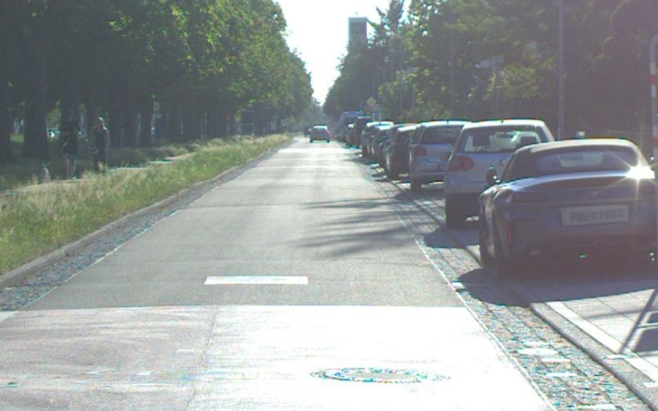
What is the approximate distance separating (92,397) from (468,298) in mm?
9732

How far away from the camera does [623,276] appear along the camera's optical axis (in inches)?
1032

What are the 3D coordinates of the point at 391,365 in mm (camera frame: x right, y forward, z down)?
(394, 16792, 995)

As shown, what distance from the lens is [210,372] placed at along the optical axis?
16.1 meters

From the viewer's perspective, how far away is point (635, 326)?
19975 millimetres

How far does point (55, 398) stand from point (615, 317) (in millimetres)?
7429

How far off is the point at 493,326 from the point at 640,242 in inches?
215

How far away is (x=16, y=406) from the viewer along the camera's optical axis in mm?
14248

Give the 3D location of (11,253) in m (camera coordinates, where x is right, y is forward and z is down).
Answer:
(-3.57, 30.18, 0.54)

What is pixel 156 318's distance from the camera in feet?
70.4

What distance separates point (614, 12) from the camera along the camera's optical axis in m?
71.0

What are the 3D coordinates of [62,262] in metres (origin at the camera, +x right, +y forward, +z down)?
(-2.92, 29.47, 0.62)

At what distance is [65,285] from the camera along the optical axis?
2656 cm

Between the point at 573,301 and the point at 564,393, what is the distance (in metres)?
7.94

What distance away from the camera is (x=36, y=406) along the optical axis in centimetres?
1428

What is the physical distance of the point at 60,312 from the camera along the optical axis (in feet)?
74.7
